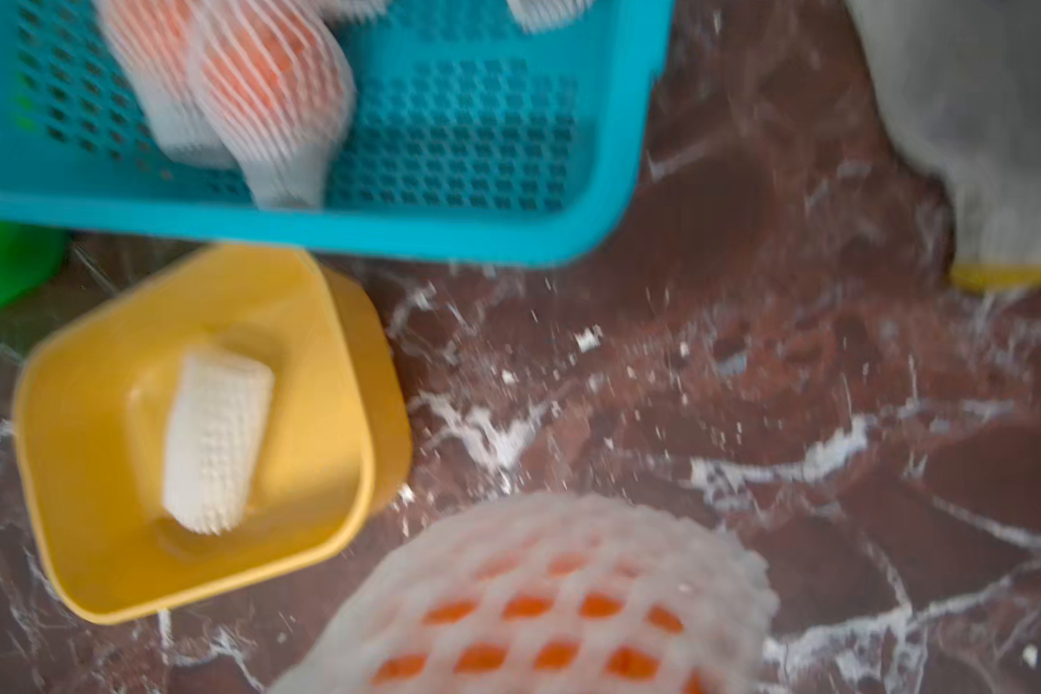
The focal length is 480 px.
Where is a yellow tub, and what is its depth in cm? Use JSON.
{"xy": [255, 301], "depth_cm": 30.9}
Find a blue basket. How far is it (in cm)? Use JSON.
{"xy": [489, 159], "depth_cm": 27.9}
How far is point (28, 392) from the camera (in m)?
0.301
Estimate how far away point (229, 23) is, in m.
0.236
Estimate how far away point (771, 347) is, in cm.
24.4
